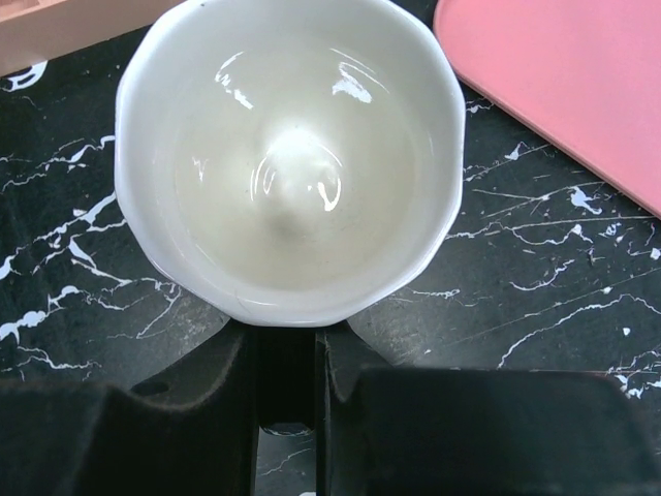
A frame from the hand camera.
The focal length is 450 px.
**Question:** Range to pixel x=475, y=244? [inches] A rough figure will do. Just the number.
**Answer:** 10

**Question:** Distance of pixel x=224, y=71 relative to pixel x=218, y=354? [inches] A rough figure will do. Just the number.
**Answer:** 3

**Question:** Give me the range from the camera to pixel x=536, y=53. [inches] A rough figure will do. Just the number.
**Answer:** 10

